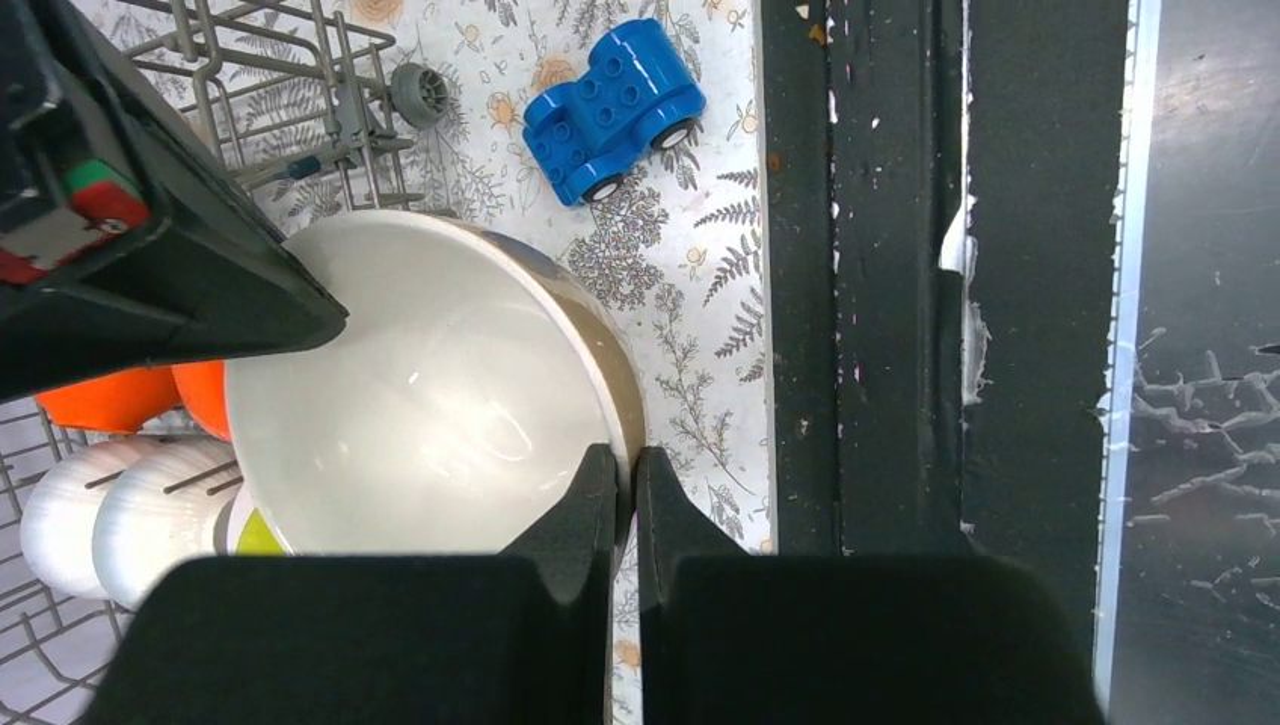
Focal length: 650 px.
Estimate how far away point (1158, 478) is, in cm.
29.2
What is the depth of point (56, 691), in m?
0.63
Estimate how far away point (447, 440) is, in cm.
20.1
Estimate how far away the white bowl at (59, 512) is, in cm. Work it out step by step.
Physical size ≈ 10.0 cm
Edges: (53, 587), (103, 443)
Size in the image = √((103 − 53)² + (587 − 443)²) = 152 px
Distance = focal length × physical size / size in the image = 650 × 10.0 / 152 = 42.8 cm
